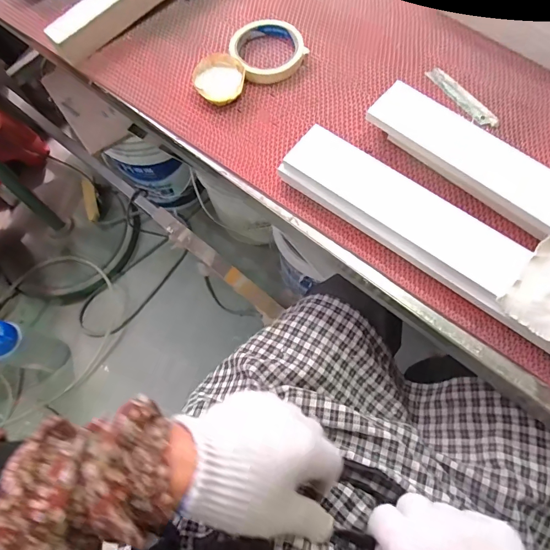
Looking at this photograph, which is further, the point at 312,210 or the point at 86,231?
the point at 86,231

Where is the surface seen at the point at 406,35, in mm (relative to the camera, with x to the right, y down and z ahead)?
(170, -310, 502)

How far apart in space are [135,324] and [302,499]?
0.939 m

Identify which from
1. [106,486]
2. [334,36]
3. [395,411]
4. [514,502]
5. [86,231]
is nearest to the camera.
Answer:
[106,486]

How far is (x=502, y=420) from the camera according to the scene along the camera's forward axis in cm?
41.1

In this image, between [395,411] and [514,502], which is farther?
[395,411]

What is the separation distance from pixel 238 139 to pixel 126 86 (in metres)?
0.167

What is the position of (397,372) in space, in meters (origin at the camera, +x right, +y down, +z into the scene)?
(0.157, 0.126, 0.499)

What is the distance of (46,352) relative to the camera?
1.081 meters

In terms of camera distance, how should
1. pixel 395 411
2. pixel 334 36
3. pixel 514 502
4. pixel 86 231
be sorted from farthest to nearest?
pixel 86 231, pixel 334 36, pixel 395 411, pixel 514 502

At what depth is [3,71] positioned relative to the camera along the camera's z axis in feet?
3.880

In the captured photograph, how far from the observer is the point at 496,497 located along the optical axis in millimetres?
365

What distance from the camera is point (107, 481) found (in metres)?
0.209

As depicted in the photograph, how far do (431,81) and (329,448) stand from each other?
44.4 cm

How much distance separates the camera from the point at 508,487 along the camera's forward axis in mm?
366

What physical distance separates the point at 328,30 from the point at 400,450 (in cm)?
51.9

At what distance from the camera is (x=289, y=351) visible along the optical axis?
46.3 centimetres

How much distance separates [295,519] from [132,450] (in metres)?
0.131

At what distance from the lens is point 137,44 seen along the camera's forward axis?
51.7cm

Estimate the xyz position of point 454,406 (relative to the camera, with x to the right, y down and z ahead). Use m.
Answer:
(0.208, 0.152, 0.449)

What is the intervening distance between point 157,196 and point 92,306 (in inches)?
14.58

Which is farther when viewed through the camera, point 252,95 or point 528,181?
point 252,95

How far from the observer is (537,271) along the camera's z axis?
1.153 ft
